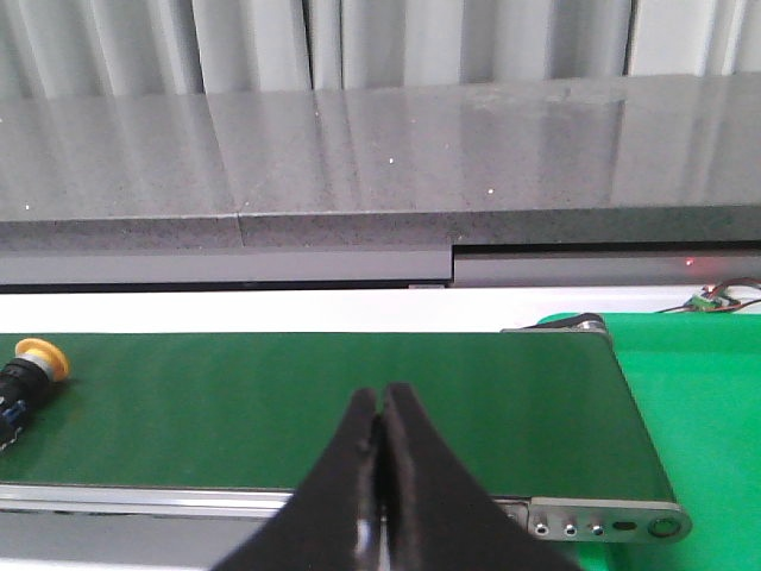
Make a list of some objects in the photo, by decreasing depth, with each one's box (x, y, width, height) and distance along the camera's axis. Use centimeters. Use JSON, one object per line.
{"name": "black cylinder with orange cap", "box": [0, 338, 70, 112], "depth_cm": 38.8}
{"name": "green rectangular board", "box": [0, 331, 673, 171], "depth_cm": 35.8}

